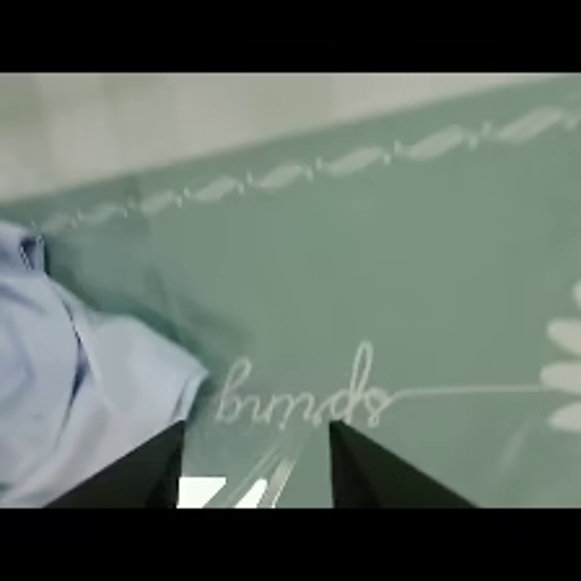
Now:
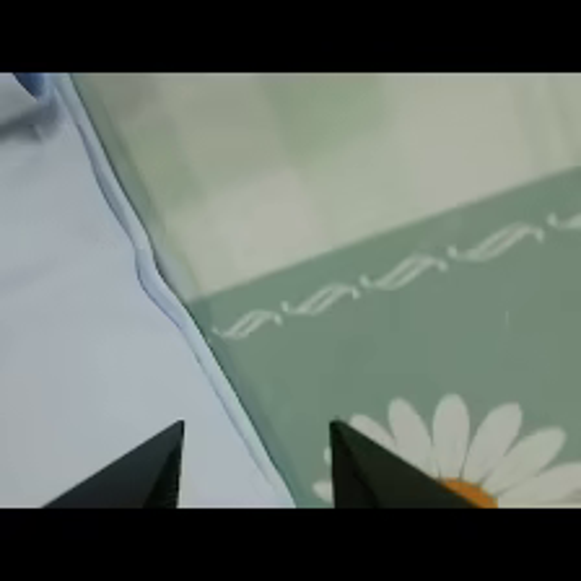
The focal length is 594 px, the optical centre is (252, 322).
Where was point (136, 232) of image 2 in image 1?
out of view
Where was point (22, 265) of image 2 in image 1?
out of view
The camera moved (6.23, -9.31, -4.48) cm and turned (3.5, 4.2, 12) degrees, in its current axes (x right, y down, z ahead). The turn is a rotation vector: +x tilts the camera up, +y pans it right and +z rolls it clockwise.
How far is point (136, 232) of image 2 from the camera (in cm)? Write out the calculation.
Match in image 1: out of view, so can't triangulate
Depth by eye ≈ 28.9 cm
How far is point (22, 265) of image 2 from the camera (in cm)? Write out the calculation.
Match in image 1: out of view, so can't triangulate
Depth by eye ≈ 31.3 cm
